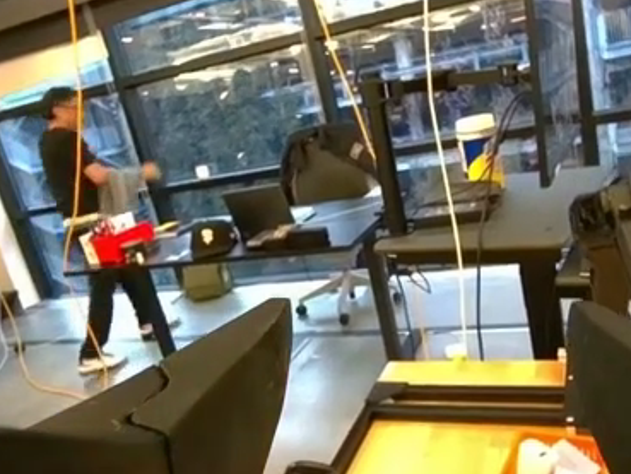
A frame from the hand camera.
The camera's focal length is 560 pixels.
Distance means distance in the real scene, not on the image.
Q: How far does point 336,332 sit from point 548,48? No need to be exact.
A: 253 centimeters
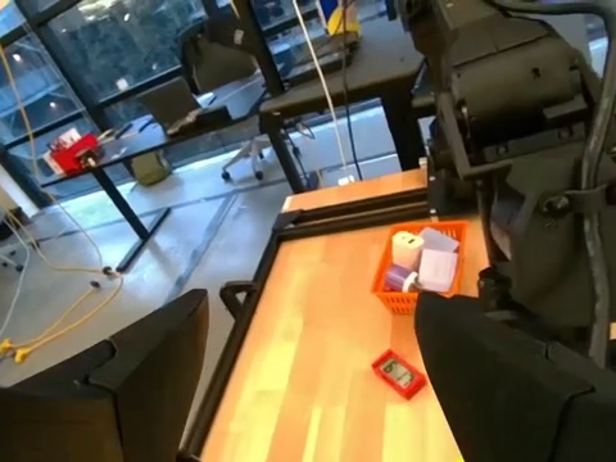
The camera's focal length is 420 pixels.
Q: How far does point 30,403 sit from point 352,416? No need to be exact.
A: 53 centimeters
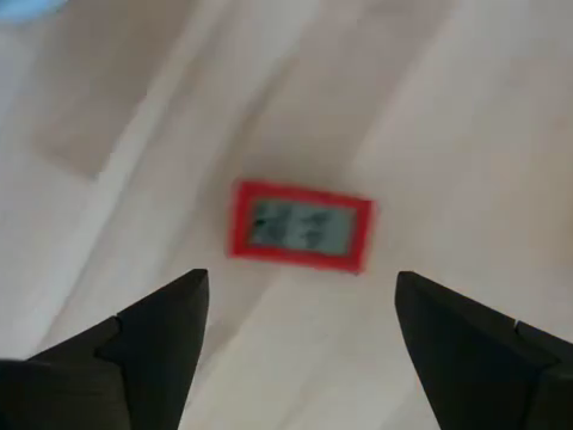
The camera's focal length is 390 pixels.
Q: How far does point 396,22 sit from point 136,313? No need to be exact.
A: 16 centimeters
